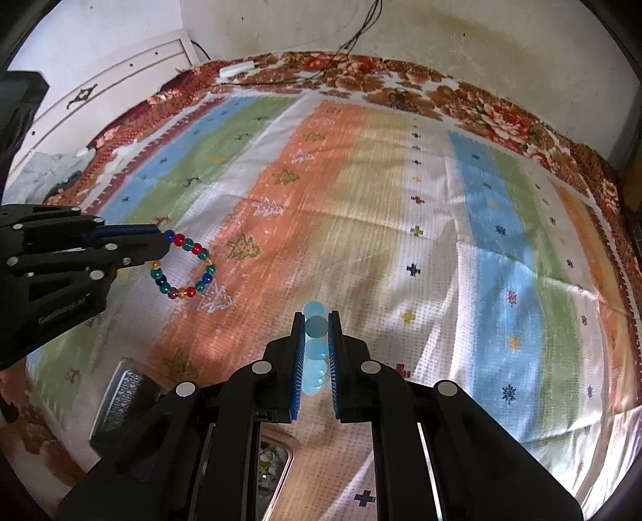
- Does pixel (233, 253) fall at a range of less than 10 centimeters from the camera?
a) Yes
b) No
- b)
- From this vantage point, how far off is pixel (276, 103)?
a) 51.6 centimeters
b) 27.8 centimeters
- a)
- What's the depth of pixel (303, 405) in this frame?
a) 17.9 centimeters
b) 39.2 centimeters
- a)
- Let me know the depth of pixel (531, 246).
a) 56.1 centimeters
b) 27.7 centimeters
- b)
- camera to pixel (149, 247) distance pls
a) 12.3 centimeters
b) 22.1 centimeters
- a)
